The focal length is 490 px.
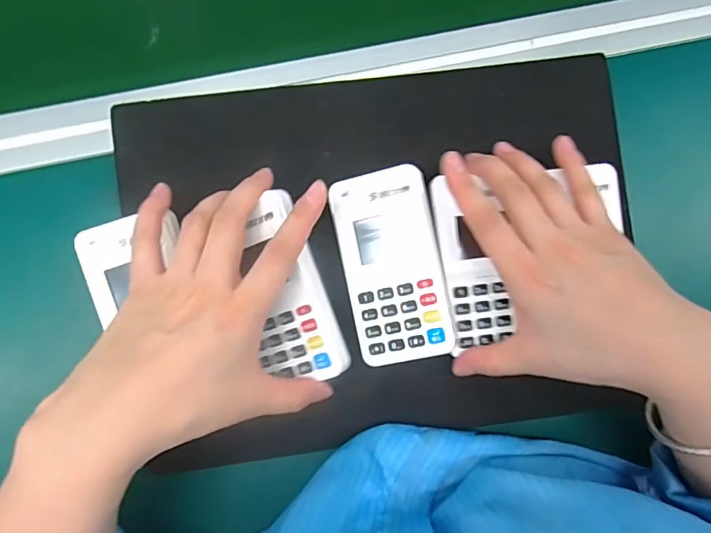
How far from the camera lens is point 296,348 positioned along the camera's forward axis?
0.317 meters

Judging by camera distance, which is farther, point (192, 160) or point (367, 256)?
point (192, 160)

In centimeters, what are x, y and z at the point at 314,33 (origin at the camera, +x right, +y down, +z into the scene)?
(-6.6, -38.7, 82.8)

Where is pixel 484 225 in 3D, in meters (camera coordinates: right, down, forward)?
(0.076, -0.024, 0.283)

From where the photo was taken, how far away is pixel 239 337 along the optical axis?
27.2 centimetres

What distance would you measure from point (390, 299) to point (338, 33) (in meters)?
0.646

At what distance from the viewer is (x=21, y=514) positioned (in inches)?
9.39

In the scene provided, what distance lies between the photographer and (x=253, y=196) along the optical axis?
301mm

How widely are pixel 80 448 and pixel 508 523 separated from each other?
0.205m

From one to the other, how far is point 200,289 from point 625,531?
24.8cm

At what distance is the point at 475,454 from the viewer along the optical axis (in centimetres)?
31.8

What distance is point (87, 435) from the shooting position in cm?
23.4

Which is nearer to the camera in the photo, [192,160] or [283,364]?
[283,364]

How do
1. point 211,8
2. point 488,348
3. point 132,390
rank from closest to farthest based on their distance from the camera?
1. point 132,390
2. point 488,348
3. point 211,8

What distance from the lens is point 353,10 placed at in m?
0.798

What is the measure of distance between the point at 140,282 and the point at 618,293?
265mm

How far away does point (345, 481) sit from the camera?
0.292 metres

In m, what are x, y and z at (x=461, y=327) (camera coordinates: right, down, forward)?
(0.070, 0.041, 0.323)

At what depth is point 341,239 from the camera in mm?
326

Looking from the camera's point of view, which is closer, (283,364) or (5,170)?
(283,364)

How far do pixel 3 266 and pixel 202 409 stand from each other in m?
0.253

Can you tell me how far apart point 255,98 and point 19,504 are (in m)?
0.446

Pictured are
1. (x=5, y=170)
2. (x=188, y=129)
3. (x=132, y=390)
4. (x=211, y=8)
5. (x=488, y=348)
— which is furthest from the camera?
(x=211, y=8)
